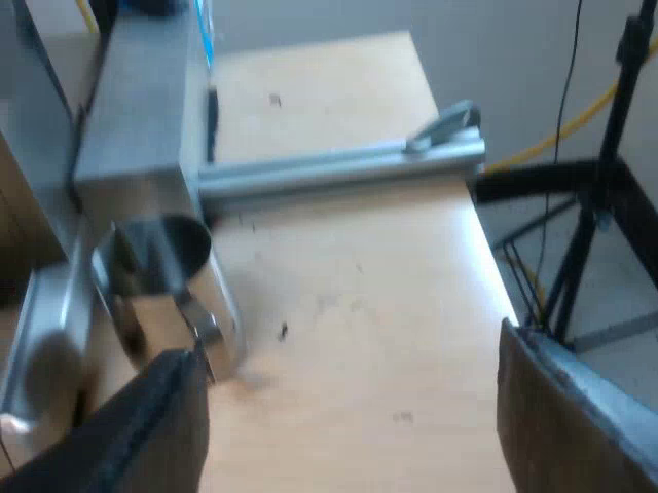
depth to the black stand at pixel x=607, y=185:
0.981 m
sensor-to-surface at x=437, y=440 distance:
0.377 m
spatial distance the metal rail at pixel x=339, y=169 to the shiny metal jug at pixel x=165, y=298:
0.215 m
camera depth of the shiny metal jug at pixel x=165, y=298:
0.352 m
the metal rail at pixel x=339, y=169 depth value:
0.518 m
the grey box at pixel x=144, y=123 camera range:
0.494 m
